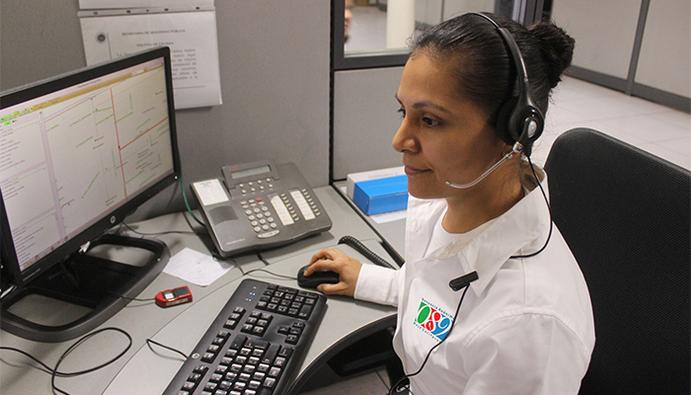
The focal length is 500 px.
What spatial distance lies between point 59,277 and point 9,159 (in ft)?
1.18

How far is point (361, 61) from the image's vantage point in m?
1.48

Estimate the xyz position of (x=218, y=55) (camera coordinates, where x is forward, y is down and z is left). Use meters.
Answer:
(1.29, -0.37, 0.33)

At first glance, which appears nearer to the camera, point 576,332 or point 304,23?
point 576,332

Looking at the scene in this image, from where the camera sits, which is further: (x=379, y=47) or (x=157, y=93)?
(x=379, y=47)

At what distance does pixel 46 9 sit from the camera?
1.10 metres

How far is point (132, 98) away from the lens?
1078mm

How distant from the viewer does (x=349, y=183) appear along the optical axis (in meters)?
1.46

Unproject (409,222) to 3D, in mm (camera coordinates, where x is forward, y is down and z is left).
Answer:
(987, 50, -126)

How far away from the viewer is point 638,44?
427cm

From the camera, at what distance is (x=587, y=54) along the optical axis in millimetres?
4781

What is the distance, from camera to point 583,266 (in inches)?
39.1

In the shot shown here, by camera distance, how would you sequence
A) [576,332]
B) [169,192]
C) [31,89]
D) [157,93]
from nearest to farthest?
1. [576,332]
2. [31,89]
3. [157,93]
4. [169,192]

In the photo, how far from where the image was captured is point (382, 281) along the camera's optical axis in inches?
39.9

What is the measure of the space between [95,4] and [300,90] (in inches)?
21.4

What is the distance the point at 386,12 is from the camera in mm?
1844

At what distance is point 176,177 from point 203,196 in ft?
0.40

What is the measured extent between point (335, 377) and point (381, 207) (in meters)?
0.56

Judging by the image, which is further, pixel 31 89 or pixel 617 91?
pixel 617 91

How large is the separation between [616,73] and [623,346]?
4.32 meters

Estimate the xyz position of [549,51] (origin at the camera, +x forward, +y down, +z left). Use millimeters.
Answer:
(733, -214, -300)

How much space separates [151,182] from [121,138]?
0.16 m

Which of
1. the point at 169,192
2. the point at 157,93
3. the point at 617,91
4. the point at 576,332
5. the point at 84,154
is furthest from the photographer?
the point at 617,91
